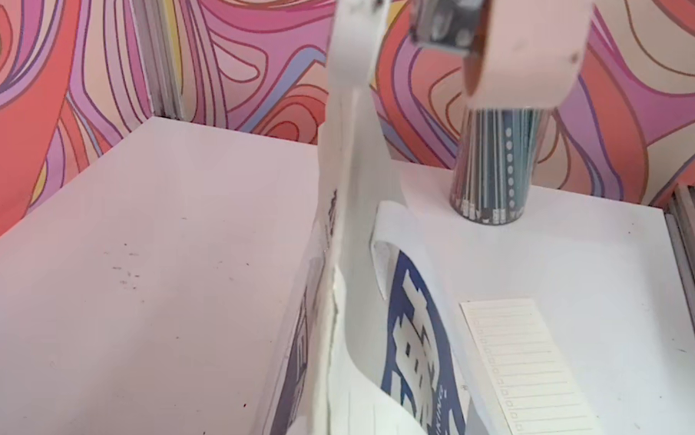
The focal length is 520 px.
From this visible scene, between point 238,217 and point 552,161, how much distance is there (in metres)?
0.414

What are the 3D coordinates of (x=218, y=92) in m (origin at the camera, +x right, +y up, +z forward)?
(-0.206, 0.183, 0.797)

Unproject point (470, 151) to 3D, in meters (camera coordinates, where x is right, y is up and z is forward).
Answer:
(0.129, 0.067, 0.575)

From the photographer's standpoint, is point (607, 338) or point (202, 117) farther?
point (202, 117)

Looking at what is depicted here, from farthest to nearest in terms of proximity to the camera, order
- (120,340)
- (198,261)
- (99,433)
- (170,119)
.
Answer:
1. (170,119)
2. (198,261)
3. (120,340)
4. (99,433)

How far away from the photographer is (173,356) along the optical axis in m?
0.440

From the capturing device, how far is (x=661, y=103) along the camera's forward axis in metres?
0.629

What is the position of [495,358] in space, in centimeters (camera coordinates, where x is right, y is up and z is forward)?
(12.5, -11.4, 45.4)

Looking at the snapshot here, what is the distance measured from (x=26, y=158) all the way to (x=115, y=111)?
16.0 centimetres

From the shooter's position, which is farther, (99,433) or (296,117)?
(296,117)

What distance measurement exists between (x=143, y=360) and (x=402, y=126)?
45.8 cm

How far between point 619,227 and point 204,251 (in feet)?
1.510

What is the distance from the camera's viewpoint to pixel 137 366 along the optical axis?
0.431 metres

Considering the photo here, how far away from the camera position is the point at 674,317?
50.3 cm

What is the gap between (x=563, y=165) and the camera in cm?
70.3

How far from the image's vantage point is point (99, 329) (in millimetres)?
459

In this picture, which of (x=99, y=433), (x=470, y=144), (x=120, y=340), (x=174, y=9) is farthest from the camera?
(x=174, y=9)

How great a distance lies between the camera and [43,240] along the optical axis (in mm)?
552

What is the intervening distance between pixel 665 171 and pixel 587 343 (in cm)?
30.8

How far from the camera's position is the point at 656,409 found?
42.4 cm

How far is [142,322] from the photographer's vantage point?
1.534 ft

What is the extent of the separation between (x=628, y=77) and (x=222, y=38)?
1.723ft

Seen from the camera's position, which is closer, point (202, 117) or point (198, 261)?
point (198, 261)
